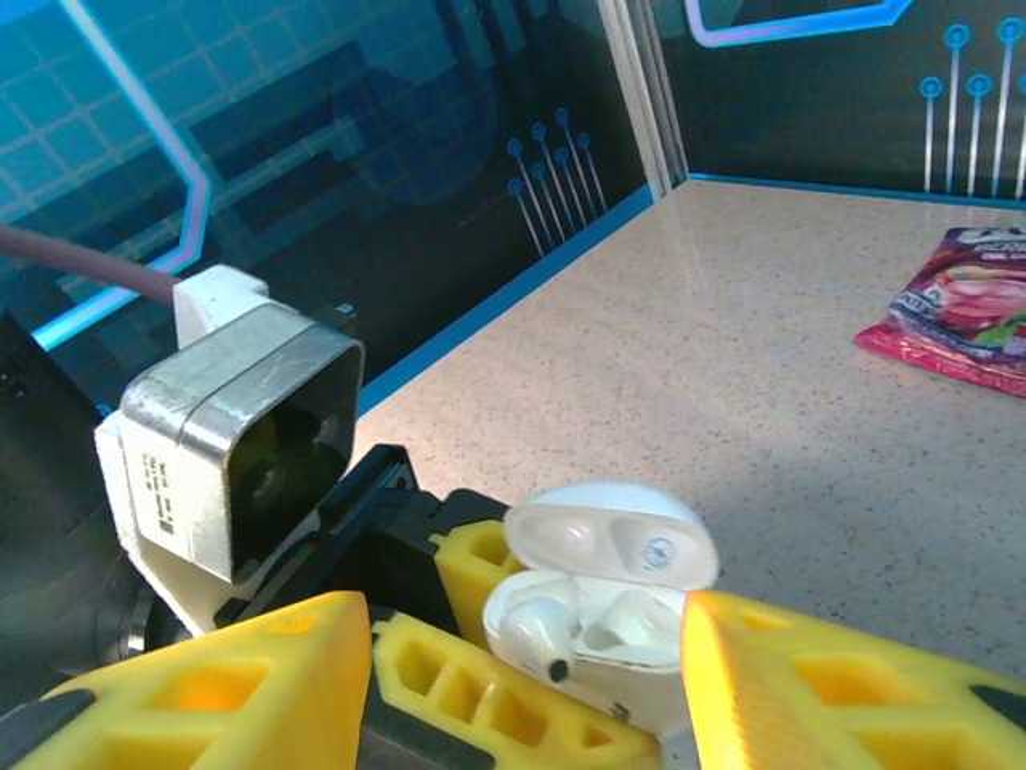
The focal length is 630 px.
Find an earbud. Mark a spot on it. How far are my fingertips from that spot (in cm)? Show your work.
Where the fingertips would meet: at (524, 624), depth ≈ 9.3 cm
Earbud: at (539, 629), depth ≈ 12.6 cm
Ahead = object depth - fingertip depth = 12.6 - 9.3 = 3.3 cm
Right of the fingertips ≈ 0.3 cm
Down from the fingertips ≈ 1.3 cm
Total distance = √(ahead² + right² + down²) = √(3.3² + 0.3² + 1.3²) = 3.6 cm
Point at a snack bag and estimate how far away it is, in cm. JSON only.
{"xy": [956, 321], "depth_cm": 40.4}
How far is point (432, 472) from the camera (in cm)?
53.2
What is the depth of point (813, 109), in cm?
63.3
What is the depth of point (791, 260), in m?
0.567
